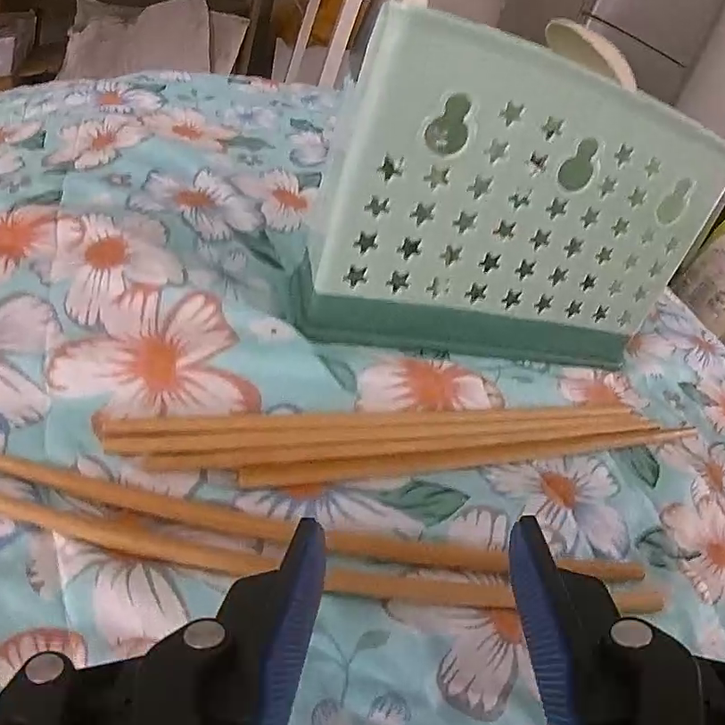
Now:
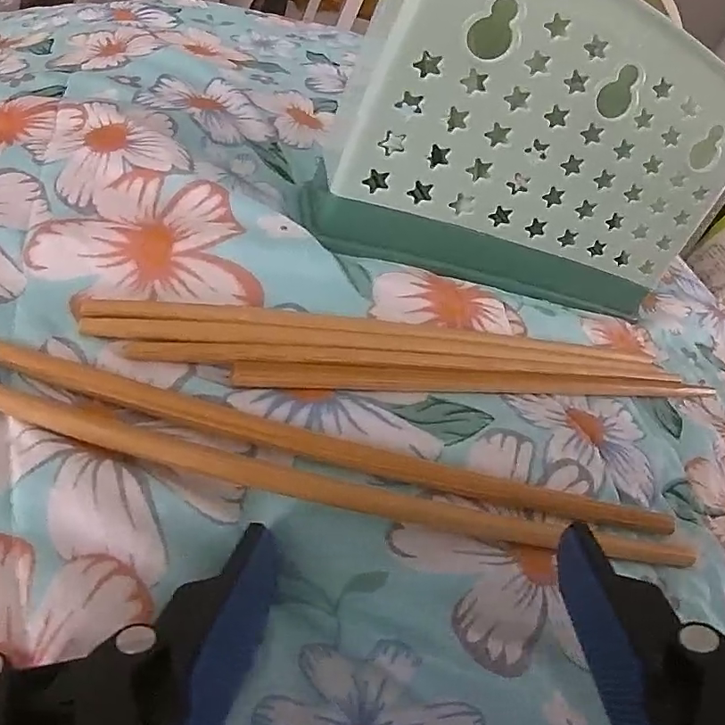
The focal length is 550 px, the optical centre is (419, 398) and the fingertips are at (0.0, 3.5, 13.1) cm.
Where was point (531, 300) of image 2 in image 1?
[511, 366]
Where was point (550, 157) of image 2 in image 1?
[518, 234]
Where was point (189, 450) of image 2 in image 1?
[206, 552]
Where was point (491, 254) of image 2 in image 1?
[471, 327]
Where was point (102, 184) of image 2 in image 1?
[106, 301]
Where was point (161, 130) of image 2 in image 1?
[155, 240]
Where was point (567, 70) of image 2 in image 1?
[526, 153]
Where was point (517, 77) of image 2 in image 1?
[478, 166]
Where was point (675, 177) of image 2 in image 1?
[645, 234]
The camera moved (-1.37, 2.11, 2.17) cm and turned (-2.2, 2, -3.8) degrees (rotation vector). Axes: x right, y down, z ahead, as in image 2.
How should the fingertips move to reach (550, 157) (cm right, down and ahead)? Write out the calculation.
In image 1: (518, 234)
Lens distortion: too large to triangulate
Estimated depth ~ 20.0 cm
Right of the camera ~ 5.2 cm
Down from the camera ~ -9.6 cm
From the fingertips = (right, down, depth) - fingertips = (5.2, -9.6, 20.0) - (0.0, 3.5, 13.1) = (5.2, -13.1, 6.9) cm
Between the fingers? no
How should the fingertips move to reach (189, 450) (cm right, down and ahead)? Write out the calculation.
In image 1: (206, 552)
Lens distortion: too large to triangulate
Estimated depth ~ 11.4 cm
Right of the camera ~ -5.1 cm
Down from the camera ~ 1.2 cm
From the fingertips = (right, down, depth) - fingertips = (-5.1, 1.2, 11.4) - (0.0, 3.5, 13.1) = (-5.1, -2.3, -1.7) cm
Between the fingers? no
